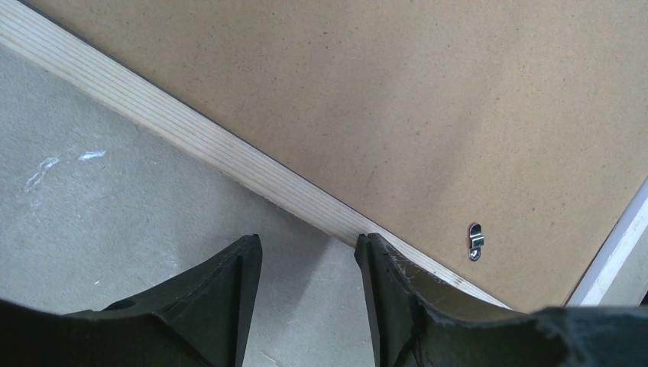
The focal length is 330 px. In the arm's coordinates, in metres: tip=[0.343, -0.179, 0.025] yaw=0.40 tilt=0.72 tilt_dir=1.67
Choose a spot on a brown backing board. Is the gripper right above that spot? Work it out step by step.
Brown backing board: at (453, 110)
Spot straight below the gripper: (305, 233)
Gap right in the image ≈ 0.073 m
Gap up in the image ≈ 0.060 m
Image right, in the arm's axes = (cos(yaw), sin(yaw)) = (cos(0.40), sin(0.40)) = (0.921, 0.389)
Image up, in the arm's axes = (-sin(yaw), cos(yaw)) = (-0.389, 0.921)
Move = gap right × image right + gap up × image up = 0.073 × (0.921, 0.389) + 0.060 × (-0.389, 0.921) = (0.044, 0.084) m
Target = tip + move = (0.343, -0.179) + (0.044, 0.084) = (0.387, -0.095) m
Distance to move = √(0.044² + 0.084²) = 0.095 m
Lined up (within 0.02 m)? 0.095 ≥ 0.02, so no
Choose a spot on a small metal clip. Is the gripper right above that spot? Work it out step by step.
Small metal clip: at (475, 235)
Spot straight below the gripper: (305, 233)
Gap right in the image ≈ 0.093 m
Gap up in the image ≈ -0.006 m
Image right, in the arm's axes = (cos(yaw), sin(yaw)) = (cos(0.40), sin(0.40)) = (0.921, 0.389)
Image up, in the arm's axes = (-sin(yaw), cos(yaw)) = (-0.389, 0.921)
Move = gap right × image right + gap up × image up = 0.093 × (0.921, 0.389) + (-0.006) × (-0.389, 0.921) = (0.088, 0.031) m
Target = tip + move = (0.343, -0.179) + (0.088, 0.031) = (0.431, -0.148) m
Distance to move = √(0.088² + 0.031²) = 0.093 m
Lined up (within 0.02 m)? 0.093 ≥ 0.02, so no
